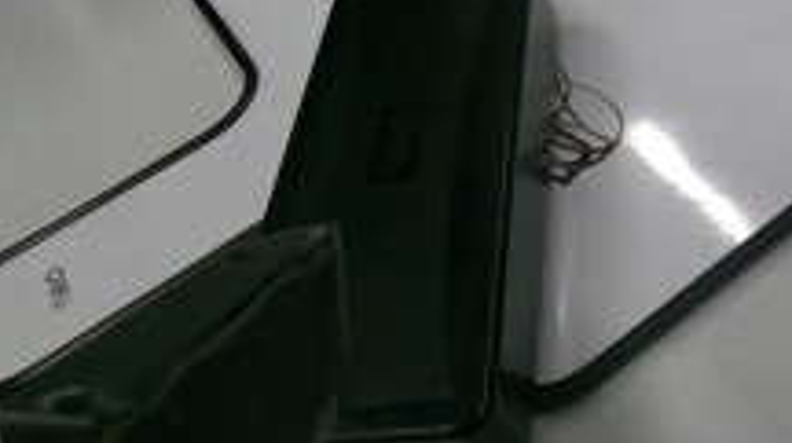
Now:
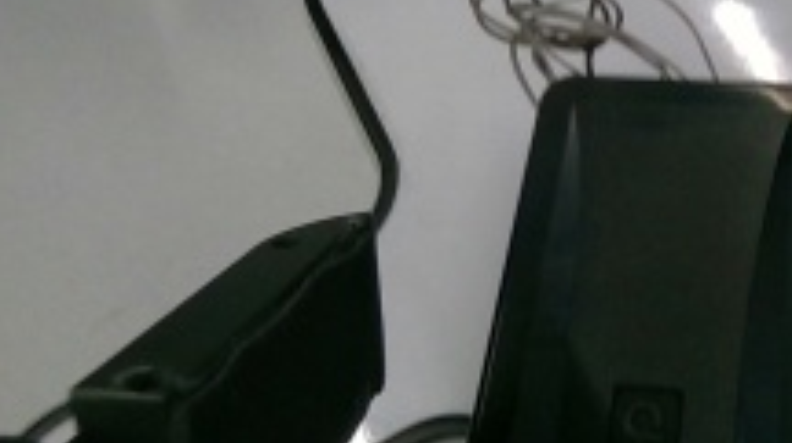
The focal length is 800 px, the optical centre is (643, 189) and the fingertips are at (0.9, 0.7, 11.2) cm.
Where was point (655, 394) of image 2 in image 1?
[411, 108]
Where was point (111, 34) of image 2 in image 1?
[32, 38]
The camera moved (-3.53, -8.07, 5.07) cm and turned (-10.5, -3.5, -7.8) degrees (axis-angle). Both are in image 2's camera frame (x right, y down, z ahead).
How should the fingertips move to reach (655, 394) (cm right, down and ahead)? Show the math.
In image 1: (411, 108)
Lens distortion: small
With the camera's turn undone = (411, 108) rotated by (10.5, 3.5, 7.8) degrees = (479, -70)
Shift in y = -70 - 394 = -464 px
Pixels from centre = -70 - 189 = -259 px
Depth = (focal length * move down - pixels from centre * move ahead) / shift = (800 * (-8.07) - (-259) * 5.07) / (-464) = (-6456 - (-1313.13)) / (-464) = -5142.87 / (-464) = 11.1 cm
Right of the camera = (x - centre x) * depth / focal length = (655 - 643) * 11.1 / 800 = 0.2 cm
Down from the camera = (y - centre y) * depth / focal length = (394 - 189) * 11.1 / 800 = 2.8 cm
Offset = (right, down, depth) - fingertips = (0.2, 2.8, 11.1) - (0.9, 0.7, 11.2) = (-0.7, 2.1, -0.1) cm
Between the fingers? no
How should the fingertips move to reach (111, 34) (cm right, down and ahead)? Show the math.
In image 1: (32, 38)
Lens distortion: small
With the camera's turn undone = (32, 38) rotated by (10.5, 3.5, 7.8) degrees = (108, -192)
Shift in y = -192 - 34 = -226 px
Pixels from centre = -192 - 189 = -381 px
Depth = (focal length * move down - pixels from centre * move ahead) / shift = (800 * (-8.07) - (-381) * 5.07) / (-226) = (-6456 - (-1931.67)) / (-226) = -4524.33 / (-226) = 20.0 cm
Right of the camera = (x - centre x) * depth / focal length = (111 - 643) * 20.0 / 800 = -13.3 cm
Down from the camera = (y - centre y) * depth / focal length = (34 - 189) * 20.0 / 800 = -3.9 cm
Offset = (right, down, depth) - fingertips = (-13.3, -3.9, 20.0) - (0.9, 0.7, 11.2) = (-14.2, -4.6, 8.8) cm
Between the fingers? no
